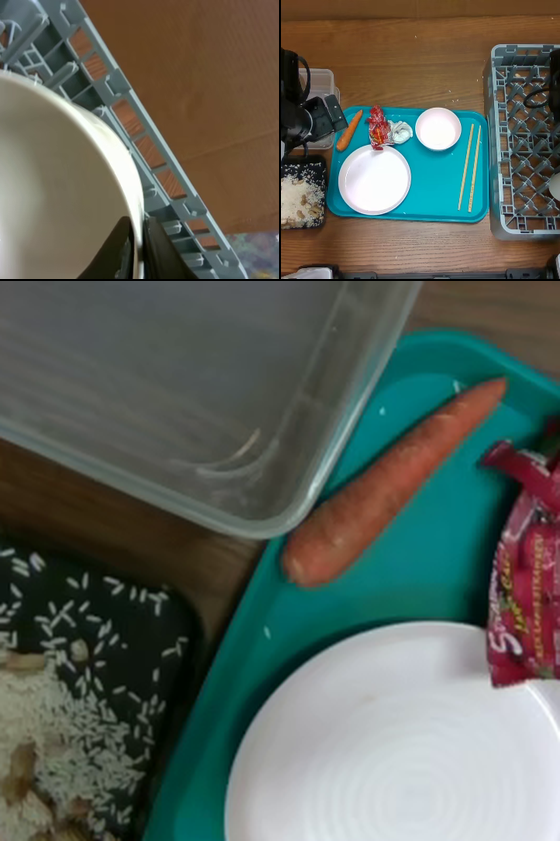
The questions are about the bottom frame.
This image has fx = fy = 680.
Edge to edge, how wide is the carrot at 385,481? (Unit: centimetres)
2.3 cm or so.
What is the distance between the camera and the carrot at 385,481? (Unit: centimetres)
The camera is 29.4 cm from the carrot at 385,481.
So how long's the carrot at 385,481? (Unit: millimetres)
It comes to about 126 mm.
